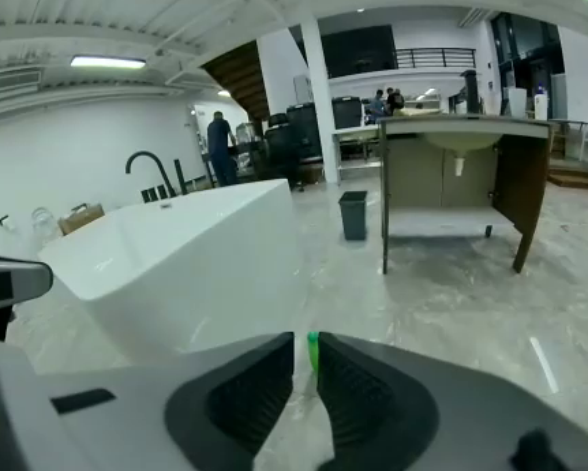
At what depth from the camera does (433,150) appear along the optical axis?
3.465ft

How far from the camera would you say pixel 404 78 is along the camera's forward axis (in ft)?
19.215

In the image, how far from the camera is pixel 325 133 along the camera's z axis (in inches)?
117.17

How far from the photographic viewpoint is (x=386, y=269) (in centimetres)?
104.9

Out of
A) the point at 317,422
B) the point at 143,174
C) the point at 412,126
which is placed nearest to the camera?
the point at 317,422

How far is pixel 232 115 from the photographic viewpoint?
20.340 feet

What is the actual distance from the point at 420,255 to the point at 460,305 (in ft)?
1.413

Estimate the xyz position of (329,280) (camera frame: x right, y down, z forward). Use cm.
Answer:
(19.5, 24.9, 111.2)

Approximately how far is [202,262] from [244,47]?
4.654 meters

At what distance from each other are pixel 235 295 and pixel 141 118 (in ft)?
16.892

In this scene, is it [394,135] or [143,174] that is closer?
[394,135]

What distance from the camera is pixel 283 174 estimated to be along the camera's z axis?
3369 millimetres

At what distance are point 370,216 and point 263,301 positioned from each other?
142.2cm

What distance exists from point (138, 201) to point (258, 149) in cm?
281.0

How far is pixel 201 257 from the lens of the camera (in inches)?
16.73

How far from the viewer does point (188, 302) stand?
0.392 metres

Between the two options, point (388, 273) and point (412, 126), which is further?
point (388, 273)

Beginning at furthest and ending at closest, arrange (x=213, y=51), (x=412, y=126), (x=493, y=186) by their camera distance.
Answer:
(x=213, y=51) → (x=493, y=186) → (x=412, y=126)

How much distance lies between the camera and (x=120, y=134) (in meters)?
3.220

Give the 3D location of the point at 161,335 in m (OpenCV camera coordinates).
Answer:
(-0.248, 0.186, 0.329)

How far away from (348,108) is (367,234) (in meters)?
2.595

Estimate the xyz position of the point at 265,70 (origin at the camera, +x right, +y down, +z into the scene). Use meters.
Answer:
(-0.541, -2.976, 3.118)

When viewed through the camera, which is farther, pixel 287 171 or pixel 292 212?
pixel 287 171
